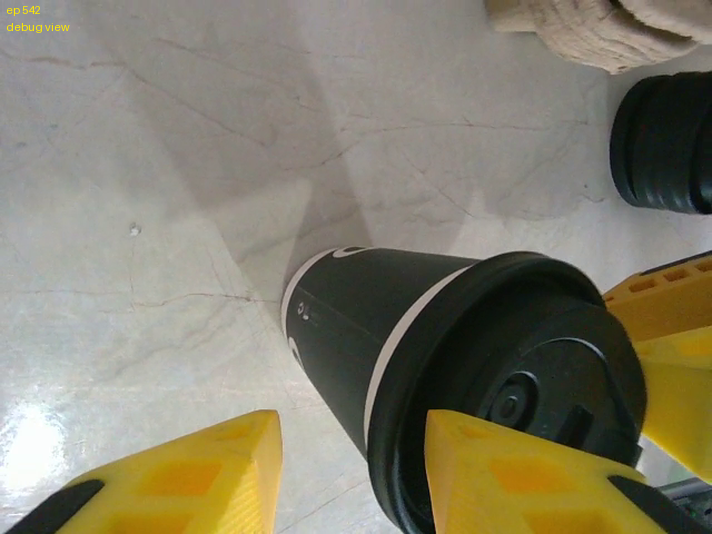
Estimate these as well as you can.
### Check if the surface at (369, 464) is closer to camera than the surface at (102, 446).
Yes

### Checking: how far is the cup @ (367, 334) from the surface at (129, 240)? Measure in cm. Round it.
~11 centimeters

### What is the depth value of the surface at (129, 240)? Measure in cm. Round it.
~17 centimeters

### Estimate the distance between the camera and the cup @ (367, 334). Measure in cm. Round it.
~13 centimeters

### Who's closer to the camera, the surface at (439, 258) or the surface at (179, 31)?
The surface at (439, 258)

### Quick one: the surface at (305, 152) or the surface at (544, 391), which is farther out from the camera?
The surface at (305, 152)

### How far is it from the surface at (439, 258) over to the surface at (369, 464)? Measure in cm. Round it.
~7 centimeters

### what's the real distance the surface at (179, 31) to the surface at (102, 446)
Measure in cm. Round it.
~17 centimeters

